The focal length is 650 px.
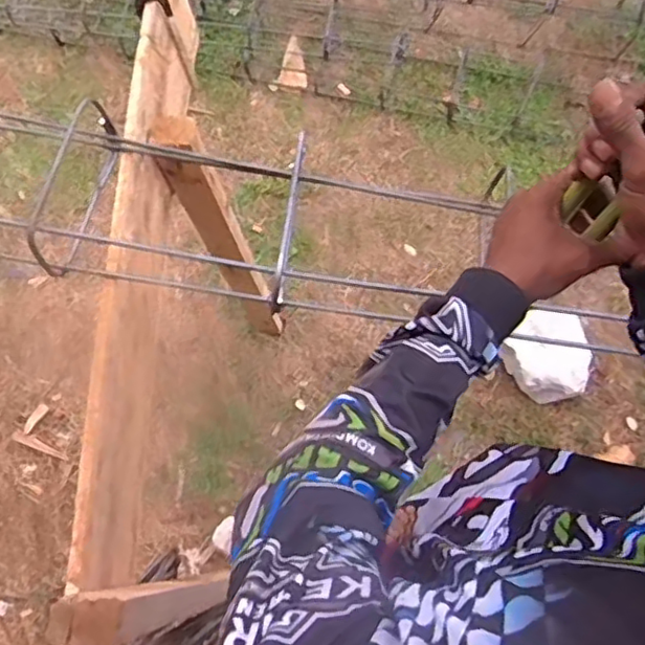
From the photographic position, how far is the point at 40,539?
1396mm

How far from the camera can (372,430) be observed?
0.435 m

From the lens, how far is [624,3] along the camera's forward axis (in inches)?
69.90

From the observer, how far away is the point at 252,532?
0.396 meters

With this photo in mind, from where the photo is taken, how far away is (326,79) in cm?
172.7

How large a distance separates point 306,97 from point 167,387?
0.852m

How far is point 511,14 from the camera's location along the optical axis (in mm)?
1786

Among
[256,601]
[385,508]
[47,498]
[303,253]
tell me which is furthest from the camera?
[303,253]

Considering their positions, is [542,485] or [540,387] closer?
[542,485]

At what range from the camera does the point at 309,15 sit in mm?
1800

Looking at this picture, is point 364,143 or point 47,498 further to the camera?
point 364,143

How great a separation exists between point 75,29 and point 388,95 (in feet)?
2.831

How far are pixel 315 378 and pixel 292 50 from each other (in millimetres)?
866

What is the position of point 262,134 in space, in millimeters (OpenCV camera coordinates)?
(-160, -499, 1736)

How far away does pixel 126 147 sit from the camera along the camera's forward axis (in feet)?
2.502

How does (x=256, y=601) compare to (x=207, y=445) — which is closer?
(x=256, y=601)

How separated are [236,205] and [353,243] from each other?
0.306m

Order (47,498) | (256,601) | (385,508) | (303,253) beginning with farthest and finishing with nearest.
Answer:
(303,253) > (47,498) > (385,508) > (256,601)

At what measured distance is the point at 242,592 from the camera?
31.6 cm

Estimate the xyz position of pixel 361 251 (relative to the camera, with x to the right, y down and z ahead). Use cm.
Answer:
(9.7, -17.5, 161.9)

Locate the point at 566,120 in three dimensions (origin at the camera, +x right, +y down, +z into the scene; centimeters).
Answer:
(64.1, -52.8, 171.5)

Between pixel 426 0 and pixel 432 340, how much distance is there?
5.211 ft

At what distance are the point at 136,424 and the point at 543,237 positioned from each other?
0.492 metres
